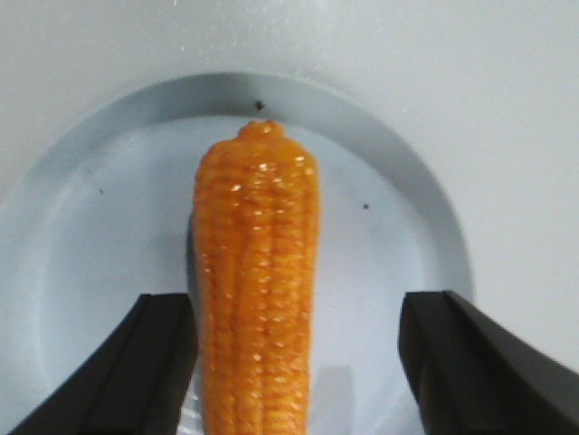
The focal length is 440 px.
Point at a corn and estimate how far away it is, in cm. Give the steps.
Pixel: (256, 207)
Endpoints: (198, 277), (312, 277)
Size in the image = 312 - 198 = 114 px
True size ≈ 3.8 cm
Distance = focal length · true size / size in the image = 440 · 3.8 / 114 = 14.7 cm
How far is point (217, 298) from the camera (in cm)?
14.2
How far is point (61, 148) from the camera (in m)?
0.169
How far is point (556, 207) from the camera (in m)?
0.200
